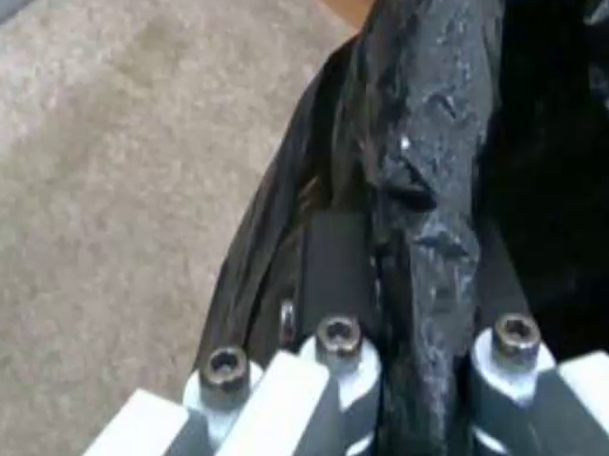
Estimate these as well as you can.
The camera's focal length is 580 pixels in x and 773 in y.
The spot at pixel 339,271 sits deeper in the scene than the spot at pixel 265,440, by 33 millimeters.
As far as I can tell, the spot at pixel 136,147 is 503 millimeters from the camera.
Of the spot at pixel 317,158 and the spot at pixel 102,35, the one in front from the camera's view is the spot at pixel 317,158.
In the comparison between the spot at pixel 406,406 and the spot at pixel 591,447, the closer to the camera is the spot at pixel 591,447.
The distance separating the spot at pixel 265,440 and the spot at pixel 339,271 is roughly 38 millimeters.
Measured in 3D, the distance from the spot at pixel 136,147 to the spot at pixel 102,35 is 107 millimeters.
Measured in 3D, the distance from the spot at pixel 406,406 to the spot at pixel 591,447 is 29 millimeters.
